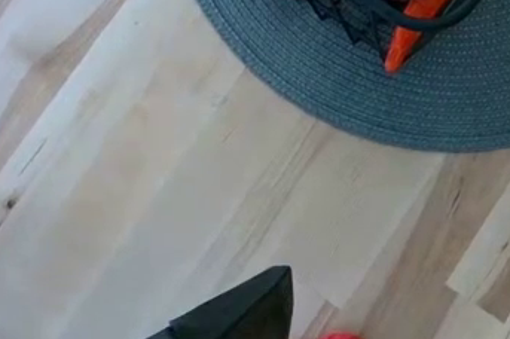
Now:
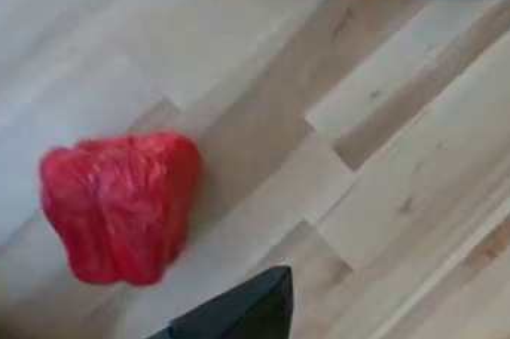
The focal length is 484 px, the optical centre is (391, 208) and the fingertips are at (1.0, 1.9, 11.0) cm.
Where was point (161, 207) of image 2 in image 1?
out of view
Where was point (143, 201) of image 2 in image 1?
out of view
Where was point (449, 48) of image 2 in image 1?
out of view
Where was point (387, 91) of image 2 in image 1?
out of view
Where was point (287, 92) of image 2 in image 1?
[425, 267]
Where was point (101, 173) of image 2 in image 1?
out of view
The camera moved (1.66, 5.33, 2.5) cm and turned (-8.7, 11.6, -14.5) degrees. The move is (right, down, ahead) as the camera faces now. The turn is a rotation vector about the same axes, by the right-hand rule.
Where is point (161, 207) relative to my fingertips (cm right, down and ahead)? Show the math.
Same point in image 1: out of view, so can't triangulate
Depth by eye ~ 21.3 cm
Right of the camera = (x - centre x) * depth / focal length = (161 - 391) * 21.3 / 484 = -10.1 cm
Down from the camera = (y - centre y) * depth / focal length = (207 - 208) * 21.3 / 484 = 0.0 cm
Offset = (right, down, depth) - fingertips = (-10.1, 0.0, 21.3) - (1.0, 1.9, 11.0) = (-11.1, -1.9, 10.3) cm
Would the fingertips close on that exact spot? no
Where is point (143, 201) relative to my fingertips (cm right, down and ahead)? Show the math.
Same point in image 1: out of view, so can't triangulate
Depth by eye ~ 20.9 cm
Right of the camera = (x - centre x) * depth / focal length = (143 - 391) * 20.9 / 484 = -10.7 cm
Down from the camera = (y - centre y) * depth / focal length = (201 - 208) * 20.9 / 484 = -0.3 cm
Offset = (right, down, depth) - fingertips = (-10.7, -0.3, 20.9) - (1.0, 1.9, 11.0) = (-11.7, -2.2, 9.9) cm
Would the fingertips close on that exact spot? no
